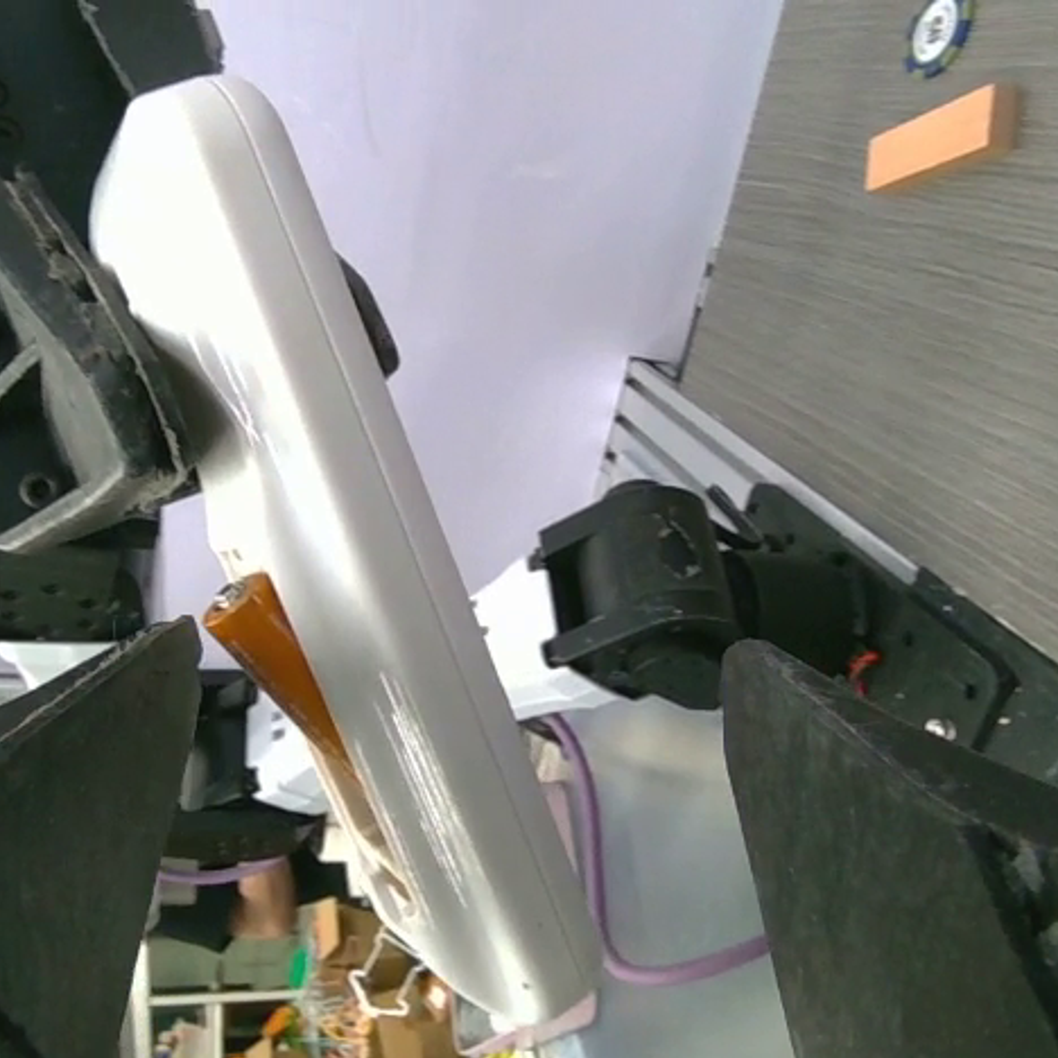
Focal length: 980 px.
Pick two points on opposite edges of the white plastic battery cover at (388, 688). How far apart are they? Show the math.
True span ≈ 12.6 cm
Opposite edges: (152, 93), (521, 1023)
Apparent span = √((521 - 152)² + (1023 - 93)²) = 1001 px
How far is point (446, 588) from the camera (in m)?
0.120
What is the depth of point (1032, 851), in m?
0.070
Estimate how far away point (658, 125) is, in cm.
65.4
